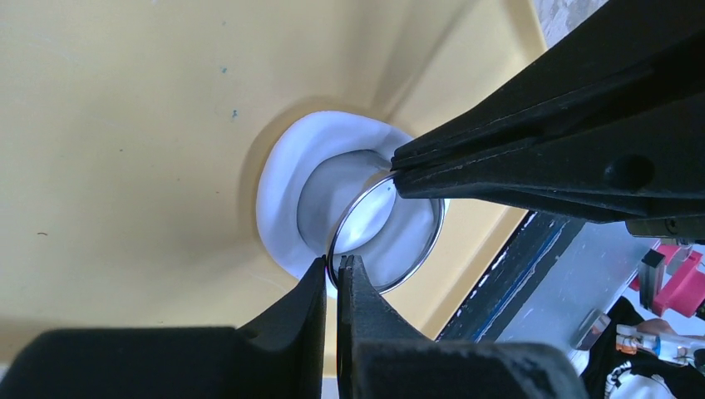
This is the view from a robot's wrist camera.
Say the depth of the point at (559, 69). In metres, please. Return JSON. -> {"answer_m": 0.085}
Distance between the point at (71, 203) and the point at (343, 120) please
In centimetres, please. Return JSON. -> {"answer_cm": 9.5}
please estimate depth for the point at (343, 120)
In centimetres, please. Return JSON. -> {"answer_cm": 14.4}
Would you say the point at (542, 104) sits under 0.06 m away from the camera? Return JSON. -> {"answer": false}
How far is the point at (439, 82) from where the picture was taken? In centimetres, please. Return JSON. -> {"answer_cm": 17.1}
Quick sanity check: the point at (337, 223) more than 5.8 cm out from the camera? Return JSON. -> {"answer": true}
